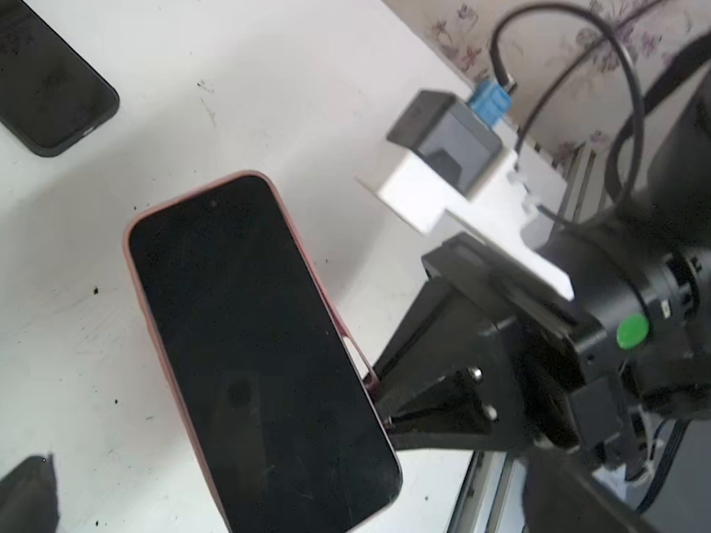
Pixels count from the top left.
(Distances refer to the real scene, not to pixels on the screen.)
distance from the spot at pixel <149, 287> to the spot at pixel <84, 164> is roughly 17.0 cm
The z-distance from the camera to the spot at pixel <84, 164> is 31.2 cm.
The distance between the lens and the spot at pixel <86, 11> is 35.0 cm.
Between the spot at pixel <672, 242> and the spot at pixel <491, 150>, the object deeper in the scene is the spot at pixel <672, 242>.
The 3D distance between the spot at pixel <232, 182> and the spot at pixel <672, 242> comes to 19.0 cm.
Looking through the camera, the spot at pixel <576, 467> is about 9.5 cm away.
The spot at pixel <149, 287> sits 19.9 cm from the camera.
From the viewpoint of this photo, the spot at pixel <232, 182> is 21.8 cm away.
